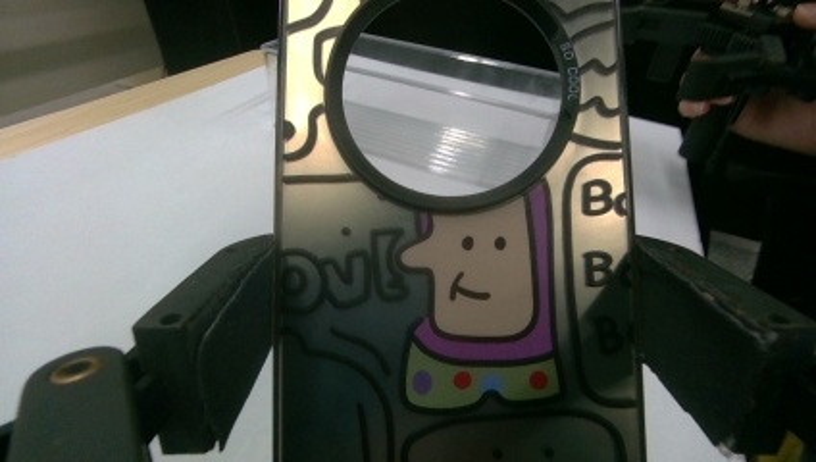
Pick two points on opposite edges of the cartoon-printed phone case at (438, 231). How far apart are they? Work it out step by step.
Physical size ~ 7.1 cm
Endpoints: (276, 231), (628, 231)
Size in pixels = 628 - 276 = 352 px
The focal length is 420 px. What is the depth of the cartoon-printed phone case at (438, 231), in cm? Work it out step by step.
Distance from the camera = focal length * physical size / size in pixels = 420 * 7.1 / 352 = 8.5 cm
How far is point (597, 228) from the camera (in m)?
0.083
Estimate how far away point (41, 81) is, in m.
1.290
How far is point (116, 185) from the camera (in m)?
0.303
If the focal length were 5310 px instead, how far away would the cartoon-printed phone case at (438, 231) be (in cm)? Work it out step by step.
Distance from the camera = focal length * physical size / size in pixels = 5310 * 7.1 / 352 = 107.1 cm
